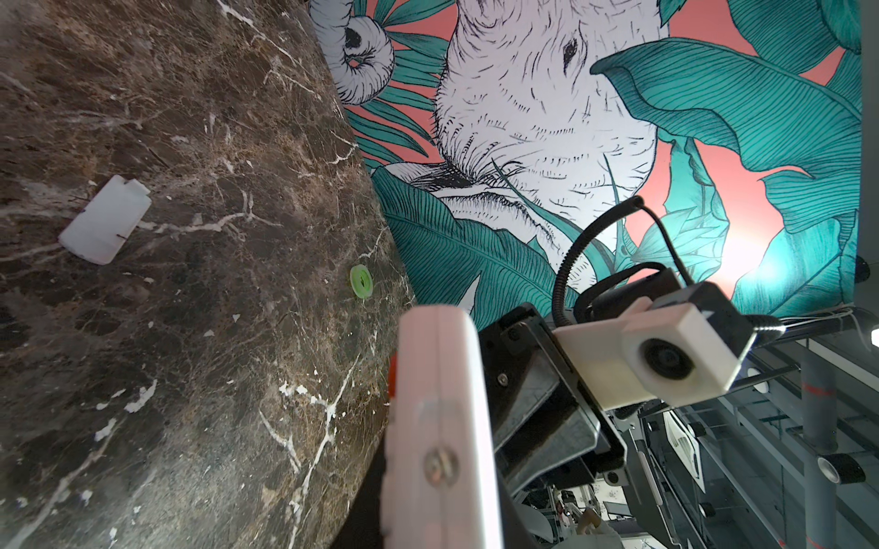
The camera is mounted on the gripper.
**Can you estimate how long the small white battery cover seen at [96, 233] is?
1) 3 cm
2) 6 cm**
2)

**How far is the small white battery cover seen at [96, 233] from where the picture was taken?
1) 32 cm
2) 19 cm
3) 11 cm**
2)

